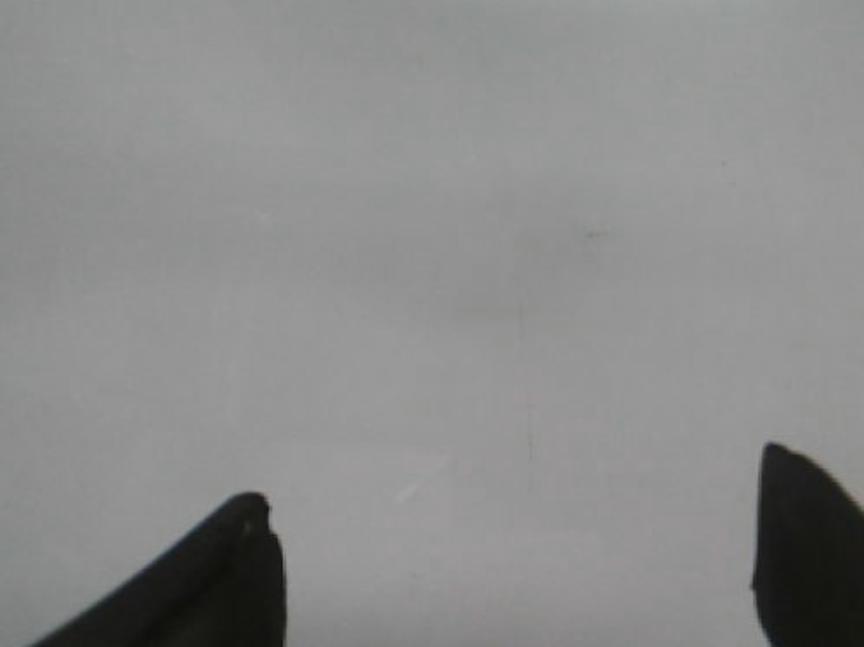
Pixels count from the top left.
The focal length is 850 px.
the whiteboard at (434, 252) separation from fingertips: 23cm
